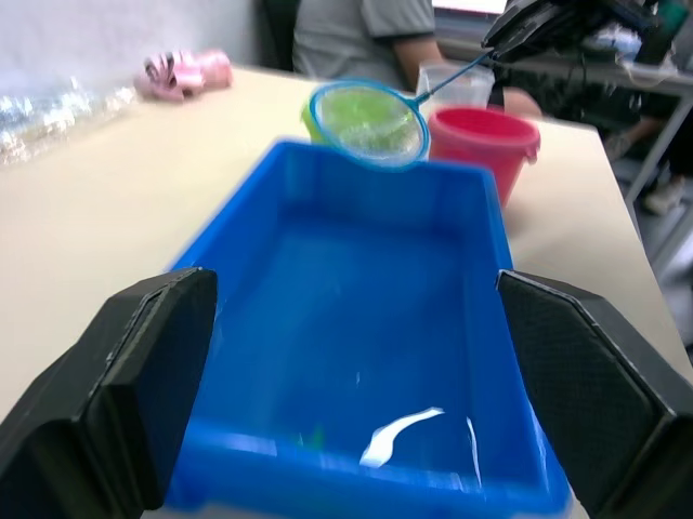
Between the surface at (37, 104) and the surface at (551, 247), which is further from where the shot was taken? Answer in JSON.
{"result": "surface at (37, 104)"}

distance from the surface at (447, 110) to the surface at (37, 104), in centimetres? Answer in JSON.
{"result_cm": 55.8}

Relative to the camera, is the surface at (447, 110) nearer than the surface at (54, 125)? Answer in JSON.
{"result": true}

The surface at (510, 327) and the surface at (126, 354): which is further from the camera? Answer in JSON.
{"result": "surface at (510, 327)"}

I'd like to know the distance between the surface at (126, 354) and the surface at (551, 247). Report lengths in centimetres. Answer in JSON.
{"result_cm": 42.9}

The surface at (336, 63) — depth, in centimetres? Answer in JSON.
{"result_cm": 100.6}

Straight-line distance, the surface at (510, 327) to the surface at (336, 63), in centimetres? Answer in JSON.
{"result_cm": 103.3}

